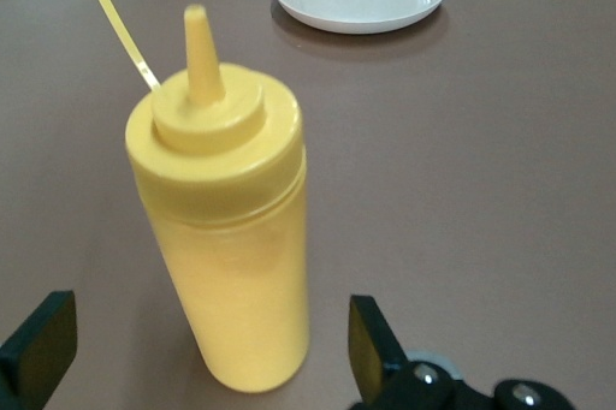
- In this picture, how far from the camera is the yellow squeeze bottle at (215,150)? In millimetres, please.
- 139 millimetres
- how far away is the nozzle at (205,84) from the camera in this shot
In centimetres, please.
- 14.4 centimetres
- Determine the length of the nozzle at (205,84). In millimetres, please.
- 30 millimetres
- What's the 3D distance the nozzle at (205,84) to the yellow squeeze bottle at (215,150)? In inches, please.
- 0.8 inches
